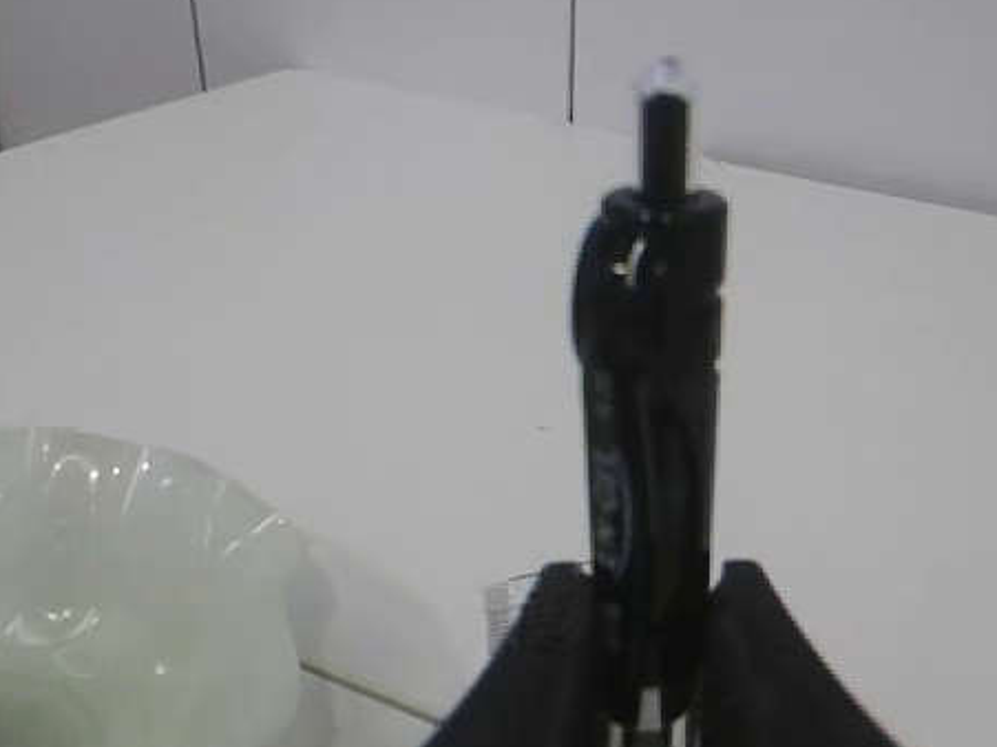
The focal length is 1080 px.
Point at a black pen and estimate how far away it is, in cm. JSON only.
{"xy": [646, 310], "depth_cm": 9.2}
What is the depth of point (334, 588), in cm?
40.1
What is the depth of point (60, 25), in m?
1.193
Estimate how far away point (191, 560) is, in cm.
35.8
